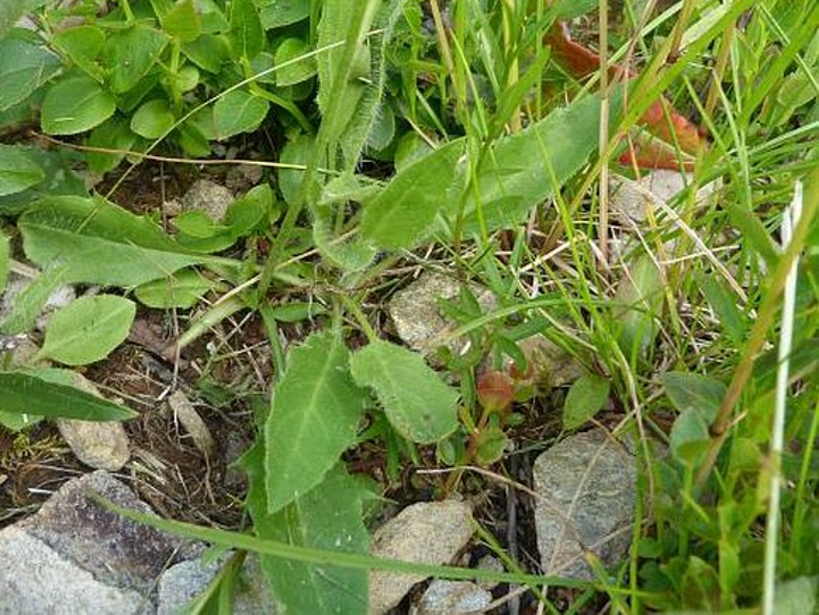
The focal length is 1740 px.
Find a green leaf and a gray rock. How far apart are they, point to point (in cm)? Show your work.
Green leaf: at (99, 242), depth ≈ 52.9 cm
Gray rock: at (106, 534), depth ≈ 48.3 cm
Difference across the image ≈ 8.2 cm
Depth difference = 52.9 - 48.3 = 4.6 cm
Distance = √(difference across the image² + depth difference²) = √(8.2² + 4.6²) = 9.4 cm
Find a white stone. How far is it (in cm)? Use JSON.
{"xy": [584, 503], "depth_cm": 48.6}
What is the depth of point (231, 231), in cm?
54.1
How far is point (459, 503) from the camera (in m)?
0.491
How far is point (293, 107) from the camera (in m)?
0.554
